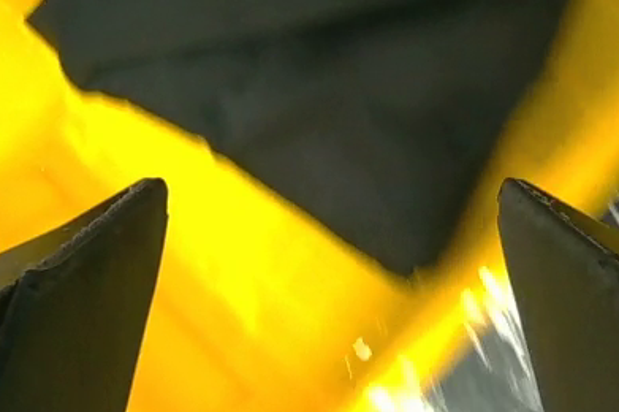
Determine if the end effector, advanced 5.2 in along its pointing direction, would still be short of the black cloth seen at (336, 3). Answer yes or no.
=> no
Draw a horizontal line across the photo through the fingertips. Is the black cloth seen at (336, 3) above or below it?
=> above
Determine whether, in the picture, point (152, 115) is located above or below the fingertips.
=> above
